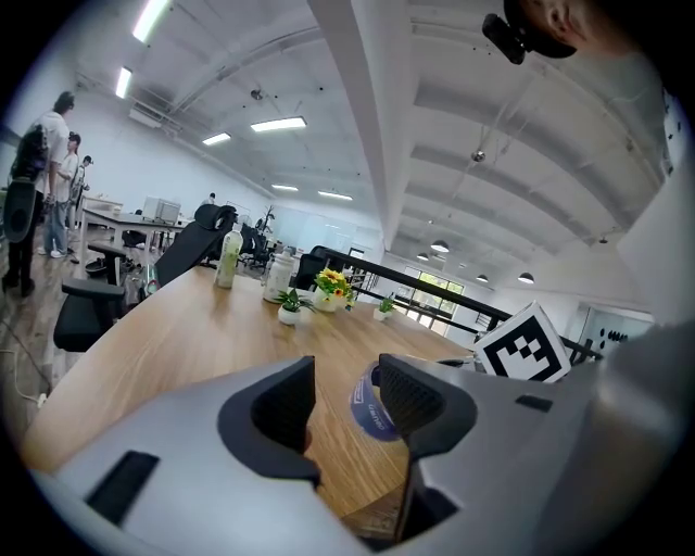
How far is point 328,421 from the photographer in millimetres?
188

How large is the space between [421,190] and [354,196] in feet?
7.436

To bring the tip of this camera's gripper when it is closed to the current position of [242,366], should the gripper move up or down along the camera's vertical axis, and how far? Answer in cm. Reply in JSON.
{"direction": "down", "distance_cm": 9.6}

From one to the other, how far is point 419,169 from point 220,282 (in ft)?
14.062

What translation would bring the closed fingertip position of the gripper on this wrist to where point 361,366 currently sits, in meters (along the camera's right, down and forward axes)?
(0.024, 0.154, 0.246)

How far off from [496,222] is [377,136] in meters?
4.552

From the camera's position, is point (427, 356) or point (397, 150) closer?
point (427, 356)

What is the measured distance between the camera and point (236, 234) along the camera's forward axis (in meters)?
0.476

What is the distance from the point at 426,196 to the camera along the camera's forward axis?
406.0cm

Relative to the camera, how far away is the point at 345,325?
1.883 ft

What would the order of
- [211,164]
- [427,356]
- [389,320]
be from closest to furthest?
1. [427,356]
2. [389,320]
3. [211,164]

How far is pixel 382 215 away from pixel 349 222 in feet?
7.493

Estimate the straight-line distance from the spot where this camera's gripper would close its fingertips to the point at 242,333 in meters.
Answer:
0.319

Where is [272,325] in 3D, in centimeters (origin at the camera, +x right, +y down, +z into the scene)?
(-19.7, 12.3, 39.8)

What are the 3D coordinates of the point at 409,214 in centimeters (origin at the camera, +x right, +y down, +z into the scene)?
(209.2, -214.4, 511.2)

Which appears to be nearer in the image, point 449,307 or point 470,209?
point 470,209

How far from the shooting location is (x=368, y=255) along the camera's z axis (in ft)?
17.959

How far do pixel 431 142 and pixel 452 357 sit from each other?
3664 mm

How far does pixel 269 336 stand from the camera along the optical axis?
34.9cm

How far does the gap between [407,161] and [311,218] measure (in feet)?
11.795

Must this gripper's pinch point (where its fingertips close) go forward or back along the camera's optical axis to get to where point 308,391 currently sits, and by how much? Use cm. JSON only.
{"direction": "back", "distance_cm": 2.7}

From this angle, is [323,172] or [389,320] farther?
[323,172]

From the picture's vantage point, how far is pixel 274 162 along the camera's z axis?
14.480 ft

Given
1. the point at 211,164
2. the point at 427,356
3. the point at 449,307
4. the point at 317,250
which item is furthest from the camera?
the point at 449,307

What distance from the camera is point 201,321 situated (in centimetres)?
27.9

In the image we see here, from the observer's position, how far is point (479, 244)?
464.9 cm

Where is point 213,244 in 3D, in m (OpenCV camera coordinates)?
(-0.585, -0.146, 0.592)
